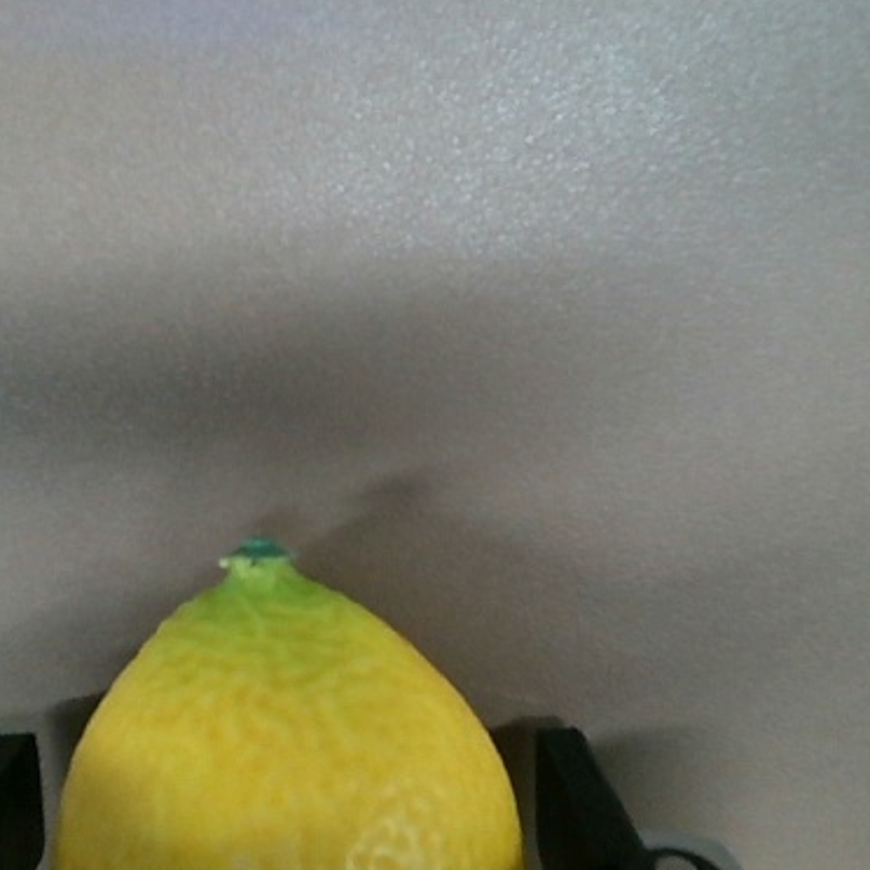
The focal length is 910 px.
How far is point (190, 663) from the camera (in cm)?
12.0
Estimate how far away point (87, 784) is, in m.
0.12
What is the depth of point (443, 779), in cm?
11.2
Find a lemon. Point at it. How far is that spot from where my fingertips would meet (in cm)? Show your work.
Where the fingertips would meet: at (290, 749), depth ≈ 16.4 cm
Lemon: at (288, 808), depth ≈ 10.5 cm
Ahead = object depth - fingertip depth = 10.5 - 16.4 = -5.9 cm
Right of the fingertips ≈ 0.4 cm
Down from the fingertips ≈ -1.5 cm
Distance = √(ahead² + right² + down²) = √((-5.9)² + 0.4² + (-1.5)²) = 6.1 cm
